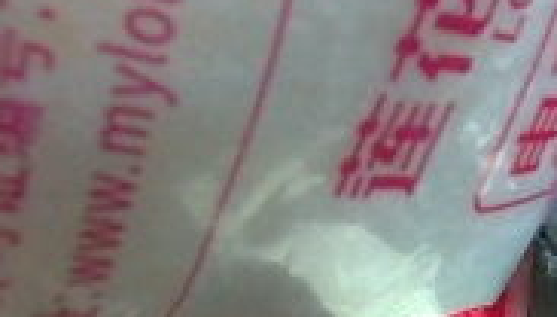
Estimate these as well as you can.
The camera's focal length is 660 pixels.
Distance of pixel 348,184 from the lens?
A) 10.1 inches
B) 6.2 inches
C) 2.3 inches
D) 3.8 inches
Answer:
C) 2.3 inches
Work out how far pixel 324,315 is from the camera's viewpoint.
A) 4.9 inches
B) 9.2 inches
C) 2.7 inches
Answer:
C) 2.7 inches
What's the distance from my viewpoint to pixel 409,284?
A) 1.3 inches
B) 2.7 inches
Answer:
B) 2.7 inches
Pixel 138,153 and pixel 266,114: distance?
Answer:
0.4 inches.
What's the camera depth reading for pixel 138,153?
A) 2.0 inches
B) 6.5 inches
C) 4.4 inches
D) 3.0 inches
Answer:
A) 2.0 inches
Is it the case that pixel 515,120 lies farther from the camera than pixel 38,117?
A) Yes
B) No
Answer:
A) Yes
